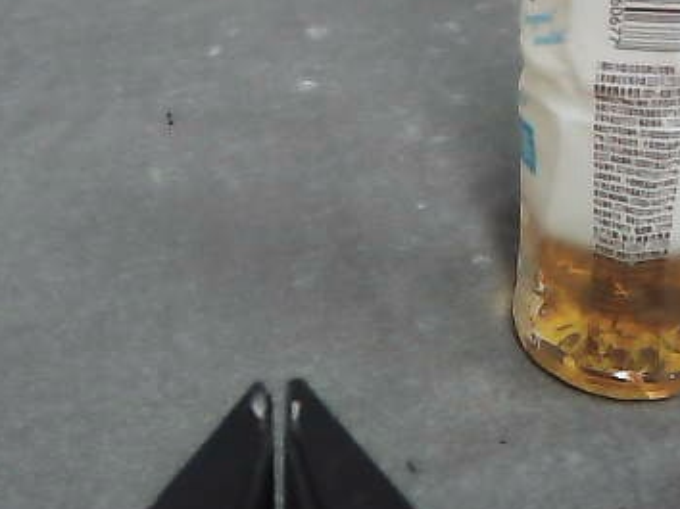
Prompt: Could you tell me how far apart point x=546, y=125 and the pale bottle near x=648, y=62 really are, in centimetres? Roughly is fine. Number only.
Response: 3

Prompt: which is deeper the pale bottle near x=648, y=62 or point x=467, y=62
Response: point x=467, y=62

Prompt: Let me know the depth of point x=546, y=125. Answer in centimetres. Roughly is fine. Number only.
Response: 24

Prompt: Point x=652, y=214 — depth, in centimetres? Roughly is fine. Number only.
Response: 23

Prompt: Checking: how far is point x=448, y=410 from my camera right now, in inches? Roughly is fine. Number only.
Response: 11

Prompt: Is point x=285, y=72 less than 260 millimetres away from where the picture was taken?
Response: No.

